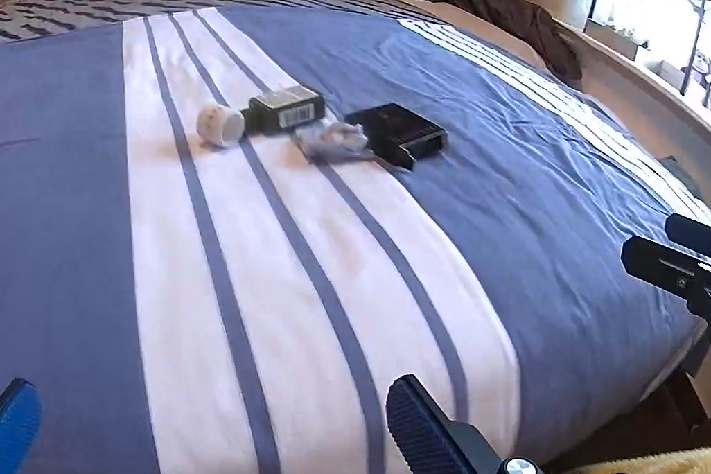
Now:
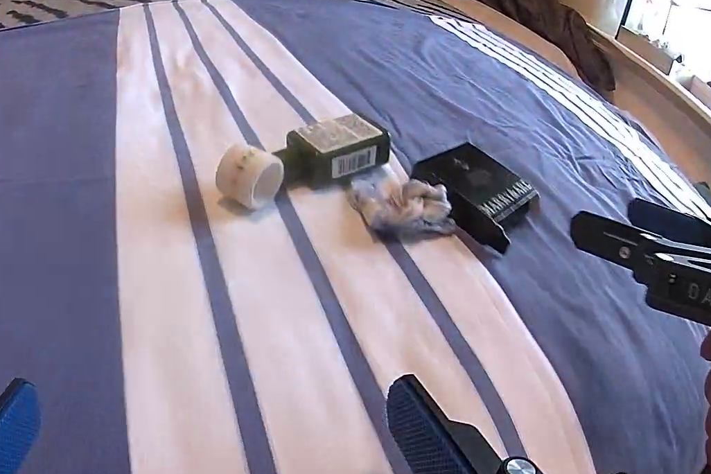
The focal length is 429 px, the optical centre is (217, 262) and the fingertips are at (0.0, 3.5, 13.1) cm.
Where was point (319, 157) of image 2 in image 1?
[270, 112]
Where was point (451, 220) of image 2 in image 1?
[370, 150]
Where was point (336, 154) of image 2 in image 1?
[282, 109]
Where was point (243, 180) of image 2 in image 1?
[214, 125]
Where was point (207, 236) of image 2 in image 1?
[190, 163]
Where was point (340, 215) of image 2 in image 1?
[285, 149]
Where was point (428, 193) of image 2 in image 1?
[347, 129]
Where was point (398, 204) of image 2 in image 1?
[325, 137]
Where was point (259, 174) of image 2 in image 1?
[224, 121]
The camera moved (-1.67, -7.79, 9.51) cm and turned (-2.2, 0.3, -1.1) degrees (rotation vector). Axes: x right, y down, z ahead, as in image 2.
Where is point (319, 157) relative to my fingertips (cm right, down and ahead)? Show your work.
In image 1: (270, 112)
Lens distortion: too large to triangulate
Depth: about 24.8 cm
Right of the camera: about 6.1 cm
Down from the camera: about -6.3 cm
Offset = (right, down, depth) - fingertips = (6.1, -6.3, 24.8) - (0.0, 3.5, 13.1) = (6.1, -9.8, 11.7) cm
Between the fingers? no
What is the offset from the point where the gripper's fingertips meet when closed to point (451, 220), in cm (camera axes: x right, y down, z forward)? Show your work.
In image 1: (370, 150)
Lens distortion: too large to triangulate
Depth: about 23.2 cm
Right of the camera: about 14.3 cm
Down from the camera: about -2.5 cm
Offset = (right, down, depth) - fingertips = (14.3, -2.5, 23.2) - (0.0, 3.5, 13.1) = (14.3, -6.0, 10.1) cm
Between the fingers? no
